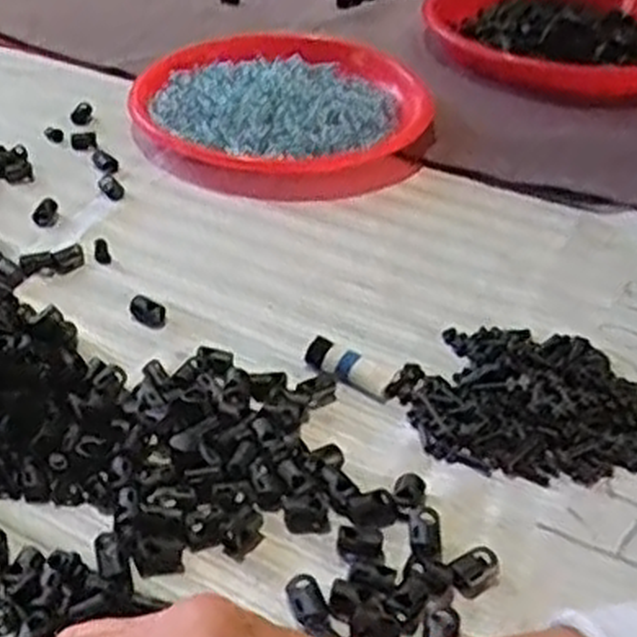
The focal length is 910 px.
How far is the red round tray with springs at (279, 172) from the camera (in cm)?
68.9
